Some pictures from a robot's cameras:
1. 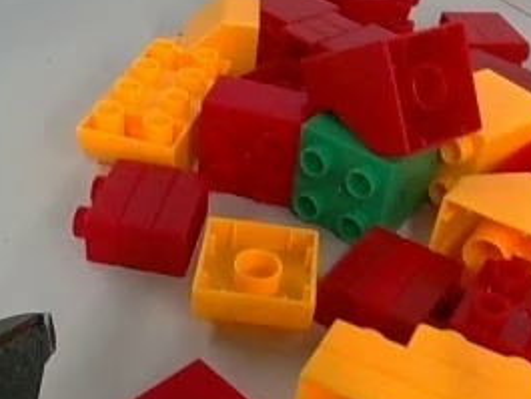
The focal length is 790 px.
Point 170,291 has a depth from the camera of 0.214 meters.
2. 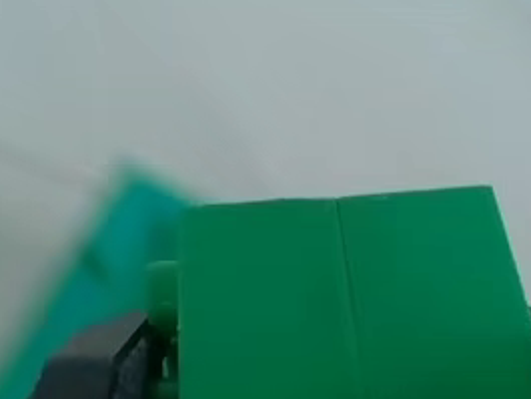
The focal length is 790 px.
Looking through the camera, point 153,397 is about 0.086 meters away.
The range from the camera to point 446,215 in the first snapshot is 0.215 meters.
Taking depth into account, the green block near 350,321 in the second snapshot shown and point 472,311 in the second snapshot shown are 0.014 meters apart.
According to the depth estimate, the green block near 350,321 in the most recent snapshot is 0.086 meters from the camera.
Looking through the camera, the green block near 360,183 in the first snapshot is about 0.225 meters away.
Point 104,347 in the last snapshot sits 0.082 meters from the camera.
